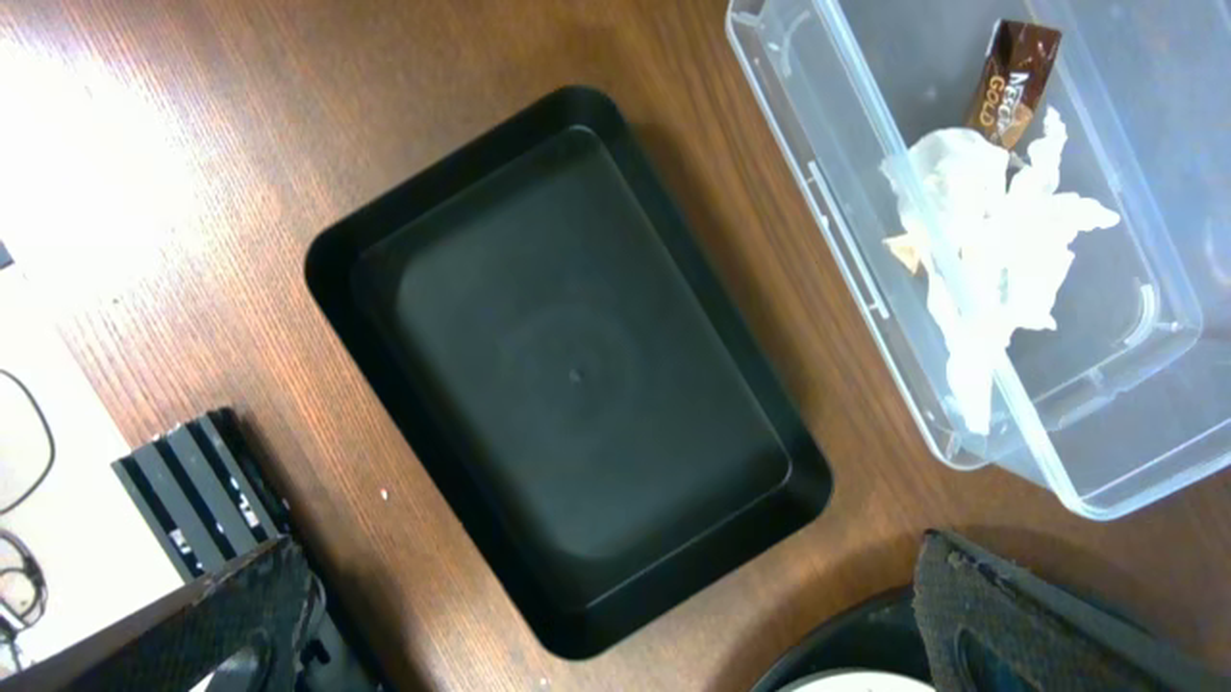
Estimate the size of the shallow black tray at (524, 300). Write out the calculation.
Actual size ≈ 28.4 cm
Edge pixels: (441, 162), (701, 585)
Size in the image = √((701 − 441)² + (585 − 162)²) = 497 px
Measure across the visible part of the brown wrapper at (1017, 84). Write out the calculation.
Actual size ≈ 3.4 cm
Edge pixels: (983, 73), (1041, 93)
Size in the image = √((1041 − 983)² + (93 − 73)²) = 61 px
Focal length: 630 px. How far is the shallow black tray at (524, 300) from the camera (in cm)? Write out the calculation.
Distance = focal length × actual size / size in the image = 630 × 28.4 / 497 = 36.0 cm
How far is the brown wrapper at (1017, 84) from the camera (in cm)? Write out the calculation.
Distance = focal length × actual size / size in the image = 630 × 3.4 / 61 = 35.1 cm
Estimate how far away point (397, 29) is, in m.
0.35
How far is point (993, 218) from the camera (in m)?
0.35
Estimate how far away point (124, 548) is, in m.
0.35
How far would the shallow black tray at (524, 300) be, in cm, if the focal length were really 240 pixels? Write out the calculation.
Distance = focal length × actual size / size in the image = 240 × 28.4 / 497 = 13.7 cm
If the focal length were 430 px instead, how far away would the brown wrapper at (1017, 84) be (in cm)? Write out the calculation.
Distance = focal length × actual size / size in the image = 430 × 3.4 / 61 = 24.0 cm
